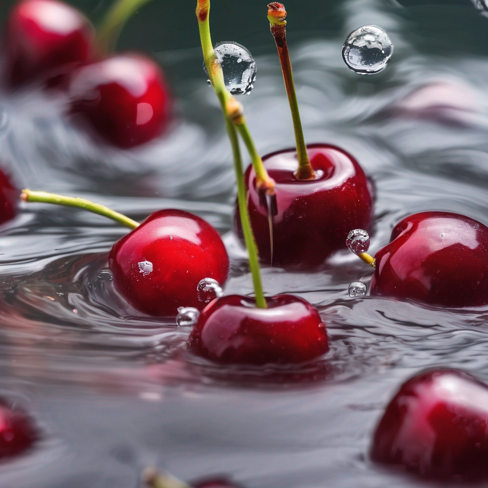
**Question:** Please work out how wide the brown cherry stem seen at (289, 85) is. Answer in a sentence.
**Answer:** In reality, the brown cherry stem seen at (289, 85) is 0.2 centimetres wide.

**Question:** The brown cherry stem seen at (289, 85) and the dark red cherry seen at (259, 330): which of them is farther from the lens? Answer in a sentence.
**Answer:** In this photo, of the brown cherry stem seen at (289, 85) and the dark red cherry seen at (259, 330), the more distant one is the brown cherry stem.

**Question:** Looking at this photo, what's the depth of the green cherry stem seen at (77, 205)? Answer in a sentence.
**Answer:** Judging by eye, the green cherry stem seen at (77, 205) is 18.9 centimetres from the camera.

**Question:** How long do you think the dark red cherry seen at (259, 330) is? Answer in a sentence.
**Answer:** End to end, the dark red cherry seen at (259, 330) spans about 2.2 centimetres.

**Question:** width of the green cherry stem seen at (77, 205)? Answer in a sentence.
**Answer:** A gripper closing on the green cherry stem seen at (77, 205) needs an opening of about 0.2 centimetres.

